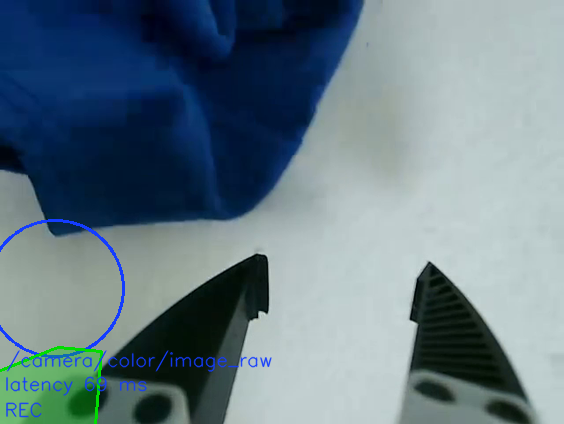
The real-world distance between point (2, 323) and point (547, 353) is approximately 9.5 in.
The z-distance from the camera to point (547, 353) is 7.5 in.
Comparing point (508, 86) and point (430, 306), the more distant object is point (508, 86).
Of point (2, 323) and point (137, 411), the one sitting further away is point (2, 323).
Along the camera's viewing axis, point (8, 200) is 5.9 in out.
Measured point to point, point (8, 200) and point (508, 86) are 8.0 in apart.
